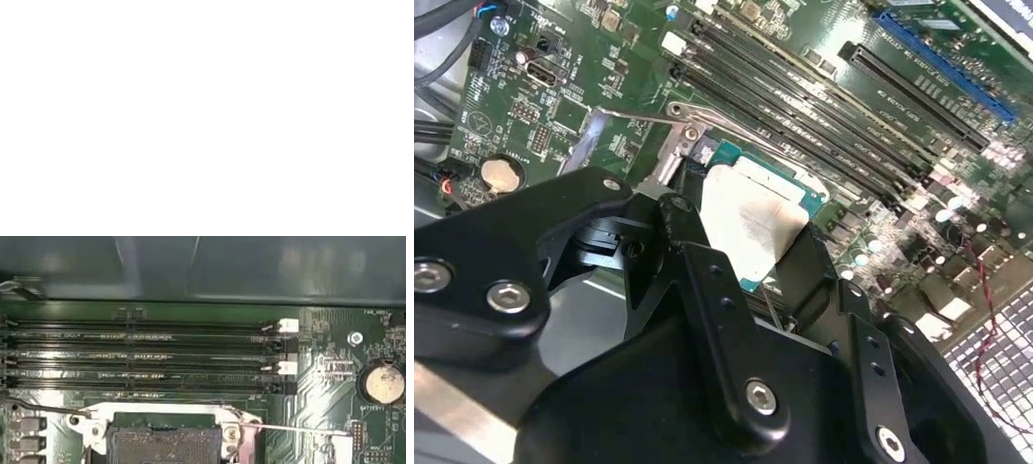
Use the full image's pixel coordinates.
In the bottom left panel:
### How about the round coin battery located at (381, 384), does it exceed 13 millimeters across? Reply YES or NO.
YES

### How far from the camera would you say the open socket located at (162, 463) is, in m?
Roughly 0.218 meters from the viewpoint.

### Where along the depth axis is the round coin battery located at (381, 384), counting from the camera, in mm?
Estimated at 213 millimeters.

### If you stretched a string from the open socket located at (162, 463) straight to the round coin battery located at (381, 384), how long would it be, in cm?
About 12.0 centimeters apart.

